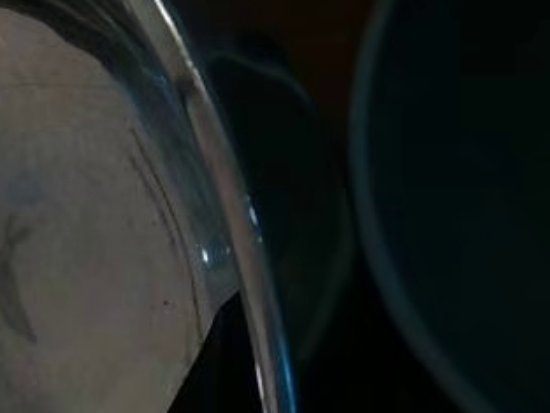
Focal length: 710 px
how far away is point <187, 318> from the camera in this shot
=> ~4.7 inches
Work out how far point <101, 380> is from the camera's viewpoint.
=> ~5.2 inches
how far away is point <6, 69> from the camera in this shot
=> ~5.1 inches
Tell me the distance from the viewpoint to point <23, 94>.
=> ~5.1 inches
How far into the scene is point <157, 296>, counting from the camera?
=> ~4.8 inches
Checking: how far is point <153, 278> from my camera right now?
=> ~4.8 inches
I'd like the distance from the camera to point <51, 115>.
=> ~5.0 inches
